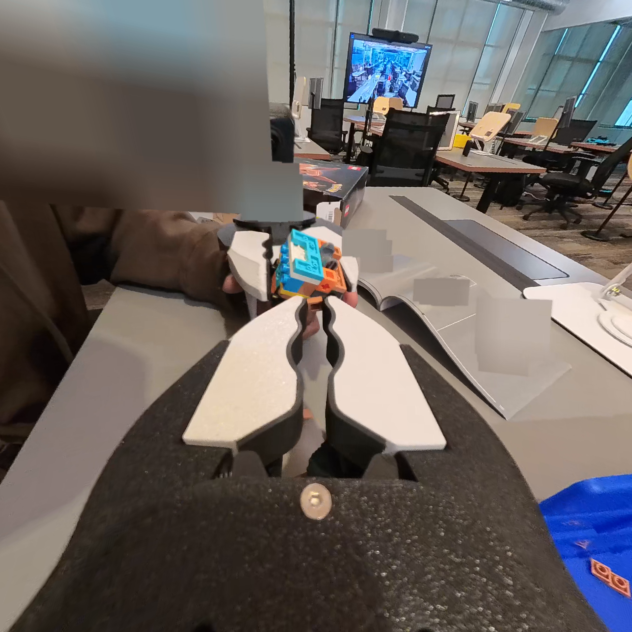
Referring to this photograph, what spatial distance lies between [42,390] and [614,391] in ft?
1.744

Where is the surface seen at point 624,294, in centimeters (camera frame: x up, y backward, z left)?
(3.4, -41.0, -47.8)

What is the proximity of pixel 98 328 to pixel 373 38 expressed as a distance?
21.177ft

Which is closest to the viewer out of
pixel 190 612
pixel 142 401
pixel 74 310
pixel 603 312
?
pixel 190 612

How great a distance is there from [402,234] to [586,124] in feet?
16.862

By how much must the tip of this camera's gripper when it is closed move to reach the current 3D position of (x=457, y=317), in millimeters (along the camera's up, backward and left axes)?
(-10, -154, -160)

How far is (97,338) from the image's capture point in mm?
275

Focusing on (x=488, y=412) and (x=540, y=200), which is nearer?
(x=488, y=412)

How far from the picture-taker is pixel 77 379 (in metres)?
0.236

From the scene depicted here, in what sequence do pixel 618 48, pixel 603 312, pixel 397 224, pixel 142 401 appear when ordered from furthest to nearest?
pixel 618 48
pixel 397 224
pixel 603 312
pixel 142 401

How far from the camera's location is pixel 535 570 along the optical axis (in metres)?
0.046

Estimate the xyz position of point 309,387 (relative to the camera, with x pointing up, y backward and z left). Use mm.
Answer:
(-66, -246, 6)

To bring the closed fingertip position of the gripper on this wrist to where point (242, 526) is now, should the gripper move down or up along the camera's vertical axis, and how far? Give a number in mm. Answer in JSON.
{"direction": "down", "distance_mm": 45}

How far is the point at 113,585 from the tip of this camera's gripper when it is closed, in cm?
11.9

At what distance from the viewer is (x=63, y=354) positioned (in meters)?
0.249

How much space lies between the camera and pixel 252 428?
66 mm

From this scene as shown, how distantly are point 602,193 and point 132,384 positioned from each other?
20.605 feet

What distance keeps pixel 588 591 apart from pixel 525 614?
0.203 meters

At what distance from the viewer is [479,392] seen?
0.815 ft

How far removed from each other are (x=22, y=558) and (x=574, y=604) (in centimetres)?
24.7

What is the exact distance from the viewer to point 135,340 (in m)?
0.275

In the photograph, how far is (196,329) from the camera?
295mm

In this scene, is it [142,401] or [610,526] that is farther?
[142,401]

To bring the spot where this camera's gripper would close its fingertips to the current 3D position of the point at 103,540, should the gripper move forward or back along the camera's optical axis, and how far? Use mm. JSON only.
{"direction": "back", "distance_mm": 97}

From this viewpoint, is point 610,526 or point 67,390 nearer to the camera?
point 610,526

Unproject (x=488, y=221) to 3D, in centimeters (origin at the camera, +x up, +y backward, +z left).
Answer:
(22.4, -62.7, -40.8)

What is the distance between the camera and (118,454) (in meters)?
0.060
